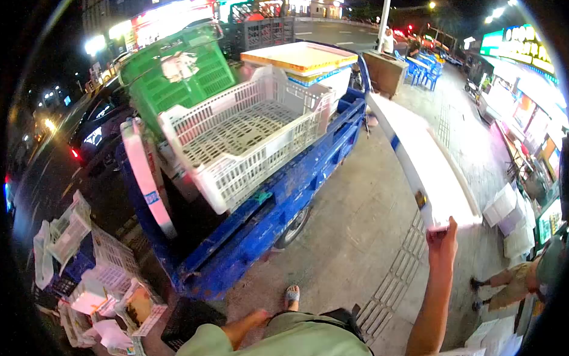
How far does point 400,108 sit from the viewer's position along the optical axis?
0.719 m

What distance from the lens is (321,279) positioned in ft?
4.516

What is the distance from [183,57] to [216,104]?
0.265m

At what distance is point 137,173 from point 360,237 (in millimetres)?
1818

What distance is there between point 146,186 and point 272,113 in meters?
0.649

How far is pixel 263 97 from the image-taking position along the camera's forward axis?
2.790 ft

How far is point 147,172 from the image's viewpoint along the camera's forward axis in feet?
2.038

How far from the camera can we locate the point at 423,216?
1.201 feet

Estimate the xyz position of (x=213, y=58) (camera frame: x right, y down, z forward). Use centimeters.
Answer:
(-30.9, -50.8, 63.5)

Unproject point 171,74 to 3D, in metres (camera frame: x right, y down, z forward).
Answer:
(-0.443, -0.403, 0.542)

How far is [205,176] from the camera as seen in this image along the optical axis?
0.404 m

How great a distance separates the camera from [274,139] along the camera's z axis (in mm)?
526

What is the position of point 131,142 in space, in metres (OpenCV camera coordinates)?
(-0.614, -0.144, 0.547)

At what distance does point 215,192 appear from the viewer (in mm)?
474

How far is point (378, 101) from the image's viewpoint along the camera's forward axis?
634 millimetres

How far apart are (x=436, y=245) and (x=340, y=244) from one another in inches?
53.13
